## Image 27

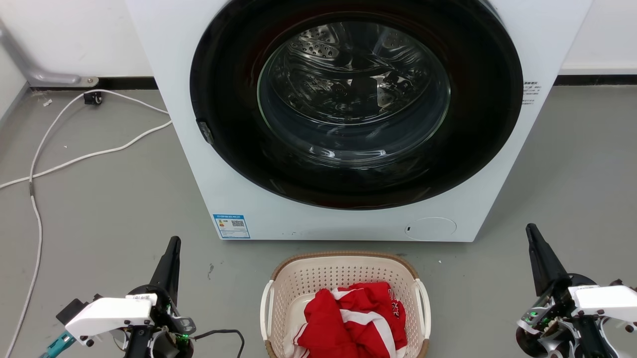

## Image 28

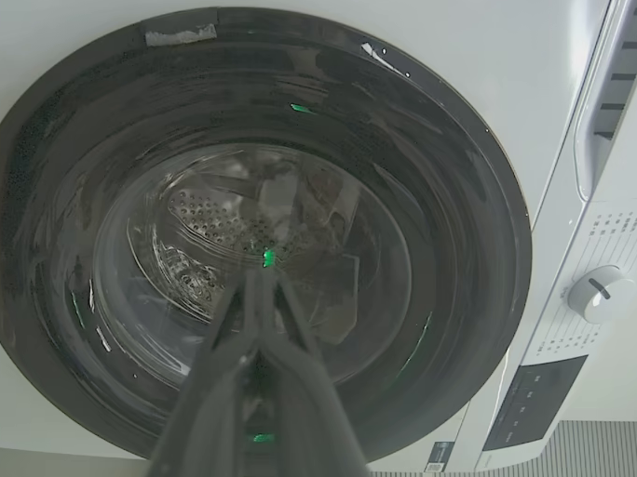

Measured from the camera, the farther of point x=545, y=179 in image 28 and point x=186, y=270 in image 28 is point x=186, y=270 in image 28.
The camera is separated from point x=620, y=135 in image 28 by 40.6 cm.
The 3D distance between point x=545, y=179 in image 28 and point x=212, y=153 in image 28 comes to 28.5 cm.
